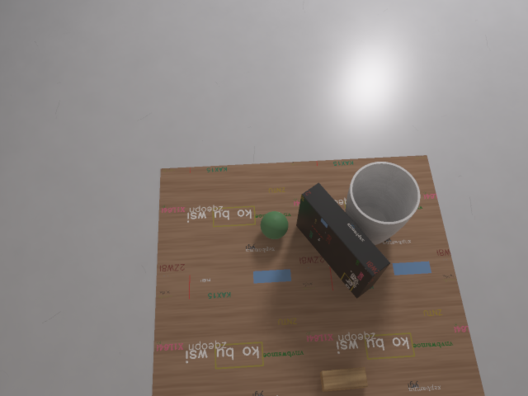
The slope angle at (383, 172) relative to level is 87°.
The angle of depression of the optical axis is 64°.
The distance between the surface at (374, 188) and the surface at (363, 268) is 0.15 m.
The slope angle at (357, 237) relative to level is 0°.
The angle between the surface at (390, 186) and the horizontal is 85°.
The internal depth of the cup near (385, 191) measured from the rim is 0.11 m.
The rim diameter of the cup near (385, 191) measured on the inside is 0.08 m.
